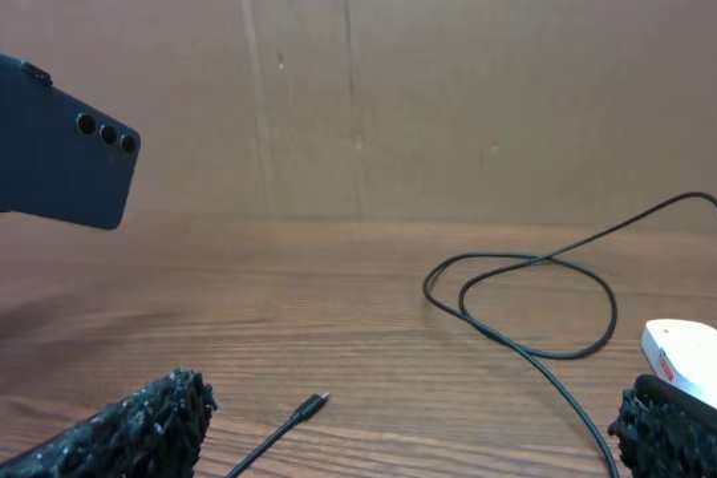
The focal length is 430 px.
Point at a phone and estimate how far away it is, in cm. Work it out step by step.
Position in the image: (69, 148)
Edge pixels: (49, 216), (71, 96)
Size in pixels = sqrt((71 - 49)^2 + (216 - 96)^2) = 122 px
Physical size: about 7.4 cm
Depth = focal length * physical size / size in pixels = 430 * 7.4 / 122 = 26.1 cm
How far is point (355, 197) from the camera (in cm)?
64.1
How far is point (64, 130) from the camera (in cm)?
25.9
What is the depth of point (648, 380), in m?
0.09
